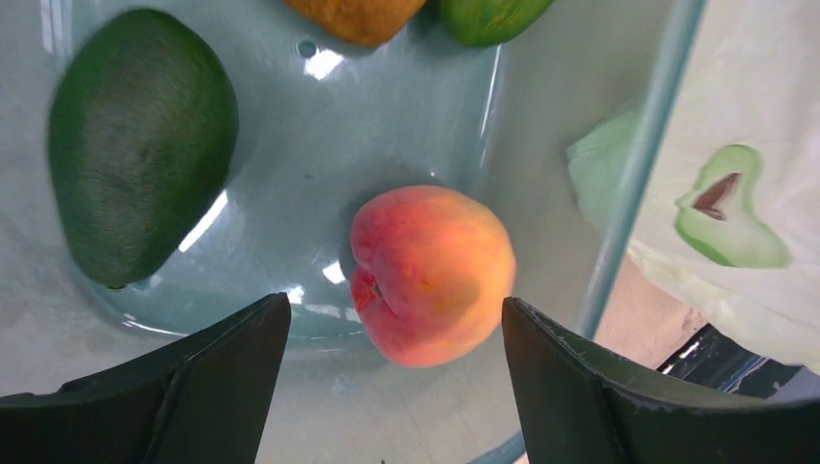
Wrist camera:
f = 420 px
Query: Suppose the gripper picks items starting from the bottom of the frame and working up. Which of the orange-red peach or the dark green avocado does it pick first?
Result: The orange-red peach.
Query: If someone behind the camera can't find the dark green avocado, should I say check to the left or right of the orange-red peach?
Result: Left.
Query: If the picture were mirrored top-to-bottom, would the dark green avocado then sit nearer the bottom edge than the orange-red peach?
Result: Yes.
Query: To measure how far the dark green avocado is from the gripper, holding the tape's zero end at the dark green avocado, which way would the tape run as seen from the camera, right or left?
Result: Right.
